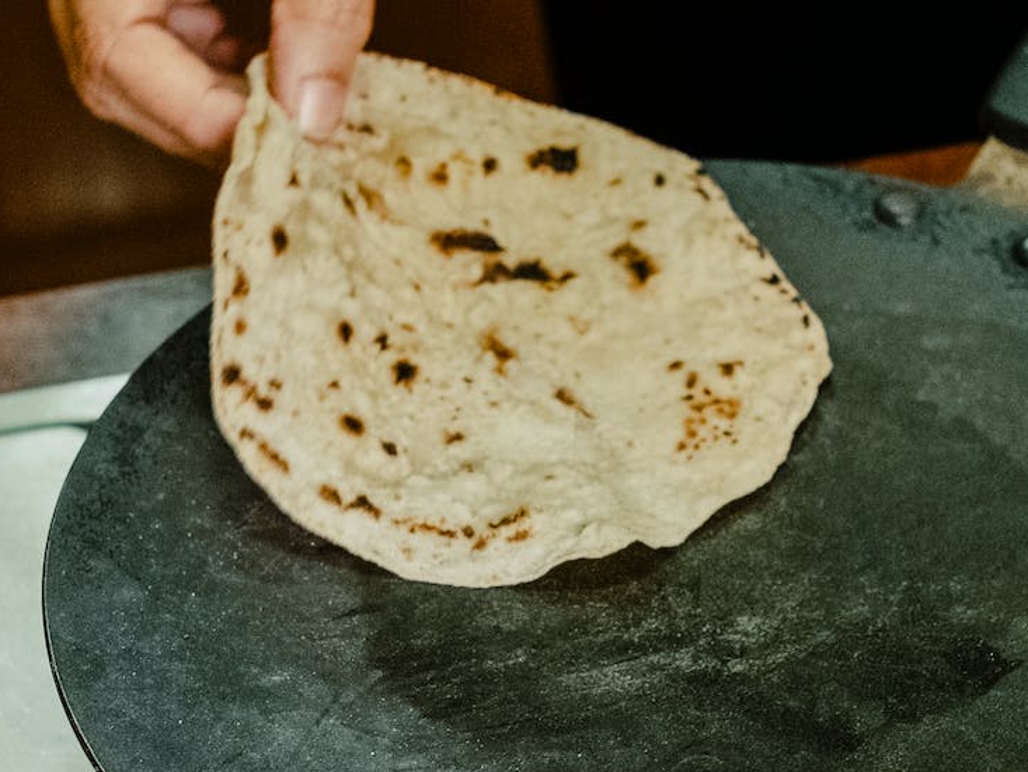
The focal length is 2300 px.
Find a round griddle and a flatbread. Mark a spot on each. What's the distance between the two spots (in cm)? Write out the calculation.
Round griddle: at (804, 639), depth ≈ 47.5 cm
Flatbread: at (494, 329), depth ≈ 53.1 cm
Difference across the image ≈ 9.6 cm
Depth difference = 53.1 − 47.5 = 5.6 cm
Straight-line distance = √(difference across the image² + depth difference²) = √(9.6² + 5.6²) = 11.1 cm
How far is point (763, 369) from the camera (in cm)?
52.4
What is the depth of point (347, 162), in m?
0.54
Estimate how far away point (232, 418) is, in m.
0.50
